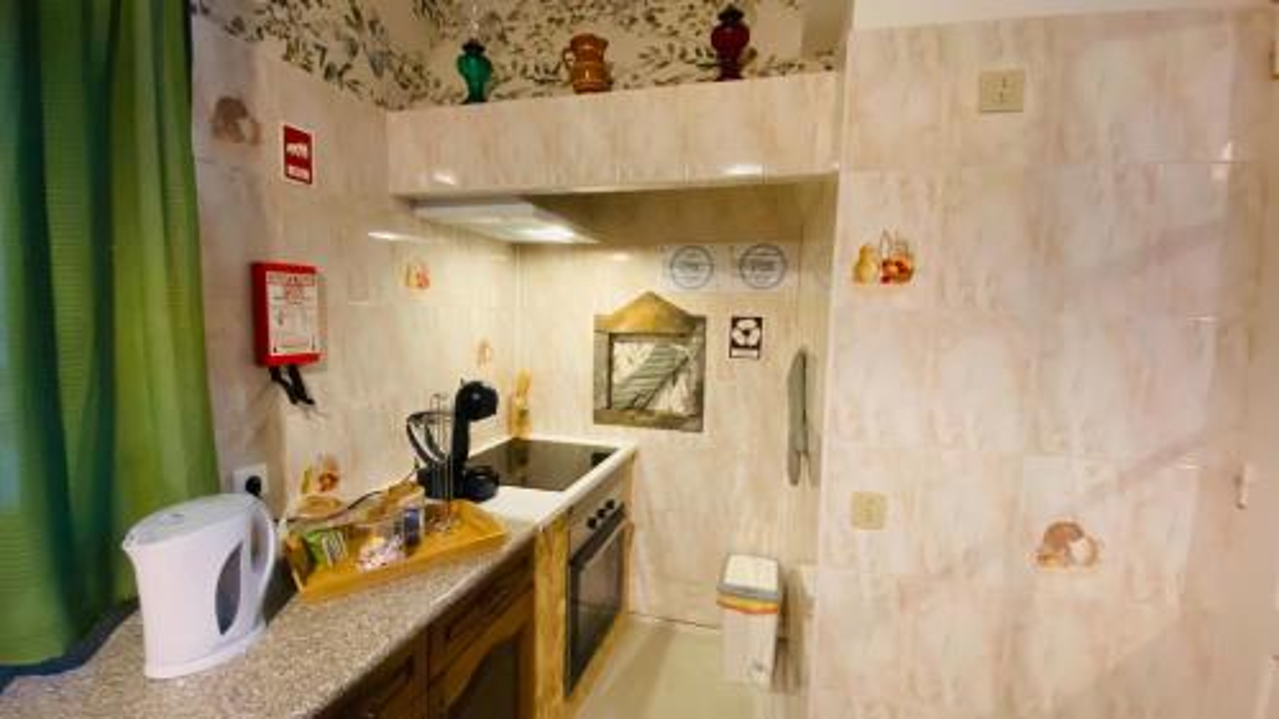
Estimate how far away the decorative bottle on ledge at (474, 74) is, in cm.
164.4
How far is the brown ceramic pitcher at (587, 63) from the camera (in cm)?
155.0
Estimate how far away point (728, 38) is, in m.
1.543
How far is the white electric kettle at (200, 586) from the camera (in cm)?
80.3
